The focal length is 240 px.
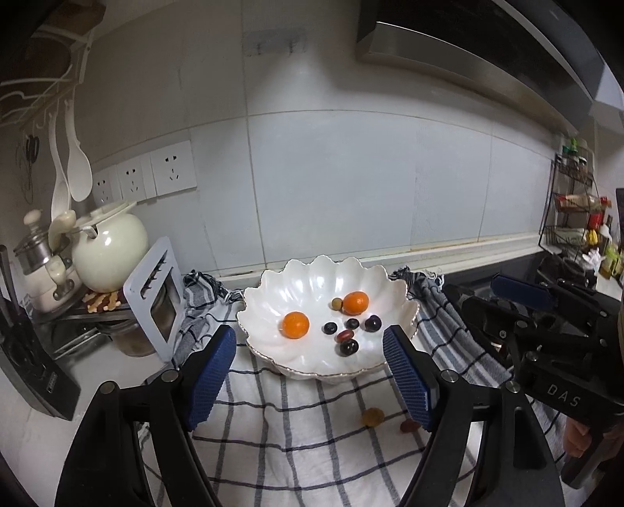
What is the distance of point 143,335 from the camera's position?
0.321 metres

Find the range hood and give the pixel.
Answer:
(487, 50)

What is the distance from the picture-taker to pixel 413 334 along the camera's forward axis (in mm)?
294

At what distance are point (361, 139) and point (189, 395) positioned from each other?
0.459 m

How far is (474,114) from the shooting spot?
386mm

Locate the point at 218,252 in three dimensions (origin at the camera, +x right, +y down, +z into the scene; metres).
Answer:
(-0.187, -0.025, 0.469)

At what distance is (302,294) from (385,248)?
223mm

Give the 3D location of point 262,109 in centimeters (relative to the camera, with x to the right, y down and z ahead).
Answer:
(-8.0, -26.9, 34.8)

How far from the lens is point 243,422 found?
0.259 meters

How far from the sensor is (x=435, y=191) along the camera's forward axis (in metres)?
0.477

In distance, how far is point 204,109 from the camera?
32.6 cm

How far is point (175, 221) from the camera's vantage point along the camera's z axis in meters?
0.418

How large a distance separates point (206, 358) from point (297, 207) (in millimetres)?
395

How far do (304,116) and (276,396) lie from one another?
452 millimetres

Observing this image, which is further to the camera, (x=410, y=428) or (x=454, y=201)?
(x=454, y=201)

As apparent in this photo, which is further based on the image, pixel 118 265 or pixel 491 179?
pixel 491 179

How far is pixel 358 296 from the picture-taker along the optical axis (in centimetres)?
41.3

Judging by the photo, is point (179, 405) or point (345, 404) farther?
point (345, 404)
